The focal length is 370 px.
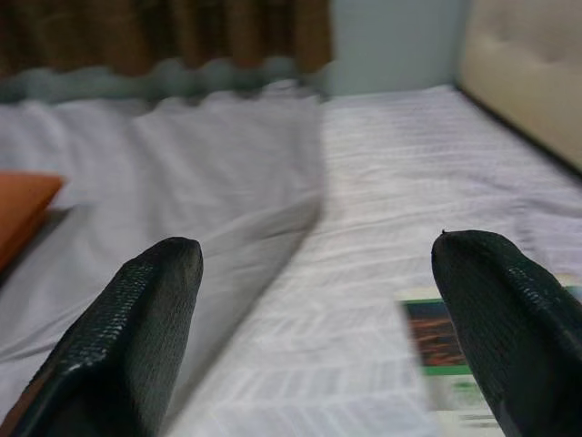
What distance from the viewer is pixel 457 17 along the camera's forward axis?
0.89 metres

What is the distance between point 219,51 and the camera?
0.87 meters

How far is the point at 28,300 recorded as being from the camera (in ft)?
1.44

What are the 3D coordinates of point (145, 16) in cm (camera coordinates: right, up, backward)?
(-33.1, 44.7, -80.5)

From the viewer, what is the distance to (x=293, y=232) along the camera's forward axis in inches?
20.08

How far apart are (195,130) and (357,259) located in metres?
0.51

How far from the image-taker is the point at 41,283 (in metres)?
0.46

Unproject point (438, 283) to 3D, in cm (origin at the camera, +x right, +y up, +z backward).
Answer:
(4.0, -1.8, -10.0)

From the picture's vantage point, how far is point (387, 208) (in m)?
0.59

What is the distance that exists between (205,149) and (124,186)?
0.18 meters

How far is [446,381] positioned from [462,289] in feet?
1.08

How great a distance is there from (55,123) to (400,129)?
0.80 meters

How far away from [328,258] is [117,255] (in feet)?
0.95

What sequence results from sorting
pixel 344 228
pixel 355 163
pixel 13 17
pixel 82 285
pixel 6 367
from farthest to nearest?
pixel 13 17
pixel 355 163
pixel 344 228
pixel 82 285
pixel 6 367

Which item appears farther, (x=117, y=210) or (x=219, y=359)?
(x=117, y=210)

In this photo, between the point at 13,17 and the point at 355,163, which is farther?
the point at 13,17

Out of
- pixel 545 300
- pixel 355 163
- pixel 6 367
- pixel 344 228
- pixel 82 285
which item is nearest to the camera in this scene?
pixel 545 300

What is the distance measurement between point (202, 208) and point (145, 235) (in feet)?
0.31

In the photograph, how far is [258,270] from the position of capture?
446 mm

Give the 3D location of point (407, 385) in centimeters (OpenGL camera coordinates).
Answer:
(11.1, -16.3, -35.8)

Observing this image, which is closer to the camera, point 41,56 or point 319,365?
point 319,365

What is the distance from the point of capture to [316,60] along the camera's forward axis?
849 millimetres

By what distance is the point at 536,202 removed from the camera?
571mm
